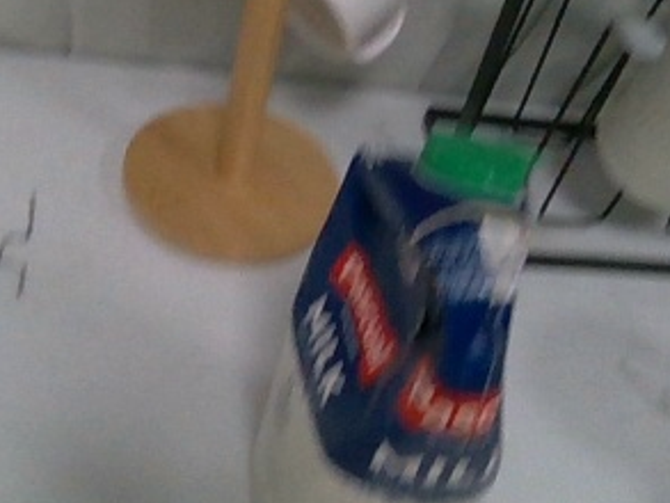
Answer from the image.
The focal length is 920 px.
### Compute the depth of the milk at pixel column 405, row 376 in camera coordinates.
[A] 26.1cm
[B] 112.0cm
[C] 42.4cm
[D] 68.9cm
[A]

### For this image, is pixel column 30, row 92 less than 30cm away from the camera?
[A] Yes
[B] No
[B]

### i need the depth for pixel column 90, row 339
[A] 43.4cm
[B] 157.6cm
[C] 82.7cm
[A]

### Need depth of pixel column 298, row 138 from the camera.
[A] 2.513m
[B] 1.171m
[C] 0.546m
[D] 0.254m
[C]

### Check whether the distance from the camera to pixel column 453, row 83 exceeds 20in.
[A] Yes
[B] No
[A]

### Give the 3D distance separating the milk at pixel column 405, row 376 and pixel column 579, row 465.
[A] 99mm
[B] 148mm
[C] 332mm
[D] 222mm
[D]

